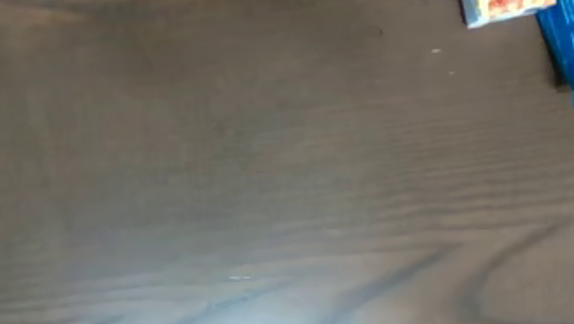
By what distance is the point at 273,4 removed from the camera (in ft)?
1.207

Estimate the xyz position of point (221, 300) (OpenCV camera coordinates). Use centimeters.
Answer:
(-4.2, 8.8, 35.3)

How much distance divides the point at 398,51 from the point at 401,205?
101mm

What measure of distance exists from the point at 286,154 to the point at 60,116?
14.0 centimetres

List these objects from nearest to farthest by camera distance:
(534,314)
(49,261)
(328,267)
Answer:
(49,261)
(328,267)
(534,314)

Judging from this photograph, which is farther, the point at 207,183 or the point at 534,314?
the point at 534,314

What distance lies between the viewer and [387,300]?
0.373m

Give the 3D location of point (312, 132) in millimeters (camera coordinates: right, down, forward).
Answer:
(16, -18, 369)

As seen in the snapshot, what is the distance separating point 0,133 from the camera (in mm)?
334

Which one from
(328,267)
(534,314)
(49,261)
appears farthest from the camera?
(534,314)

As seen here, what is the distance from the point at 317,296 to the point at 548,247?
0.551 ft

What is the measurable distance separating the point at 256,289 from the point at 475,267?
5.93 inches

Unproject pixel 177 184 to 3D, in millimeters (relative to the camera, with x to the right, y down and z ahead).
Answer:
(-68, 15, 351)

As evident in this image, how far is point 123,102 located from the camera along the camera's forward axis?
348 mm

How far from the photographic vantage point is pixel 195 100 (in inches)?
14.00

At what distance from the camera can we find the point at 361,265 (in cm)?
37.1

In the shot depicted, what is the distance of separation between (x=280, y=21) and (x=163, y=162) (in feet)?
0.378

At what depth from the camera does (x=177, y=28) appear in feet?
1.167

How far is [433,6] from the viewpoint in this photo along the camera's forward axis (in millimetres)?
388

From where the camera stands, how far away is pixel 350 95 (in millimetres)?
374

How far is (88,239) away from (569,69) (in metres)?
0.327

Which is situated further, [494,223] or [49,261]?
[494,223]

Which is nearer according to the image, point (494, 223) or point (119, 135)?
point (119, 135)
